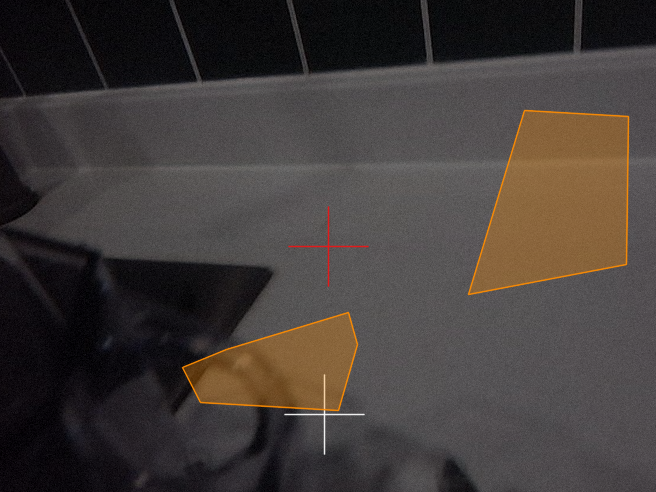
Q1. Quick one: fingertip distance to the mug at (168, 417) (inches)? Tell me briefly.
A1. About 4.8 in from the mug at (168, 417).

